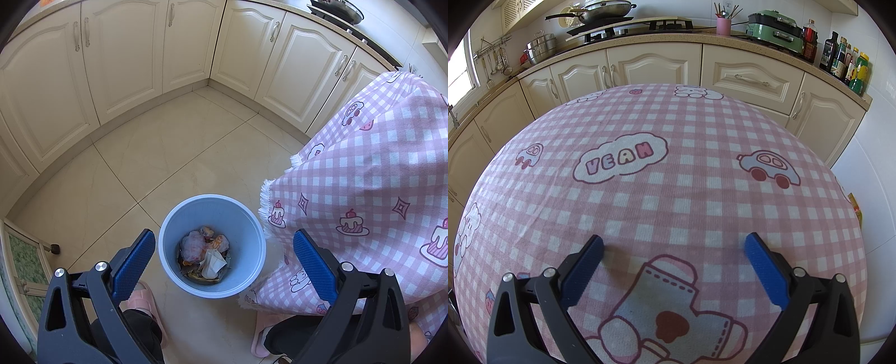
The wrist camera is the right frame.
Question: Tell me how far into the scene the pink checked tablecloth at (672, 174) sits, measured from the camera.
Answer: It's 0.147 meters away.

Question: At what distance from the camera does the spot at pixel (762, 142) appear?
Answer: Roughly 0.172 meters.

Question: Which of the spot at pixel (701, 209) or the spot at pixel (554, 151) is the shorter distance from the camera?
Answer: The spot at pixel (701, 209) is closer to the camera.

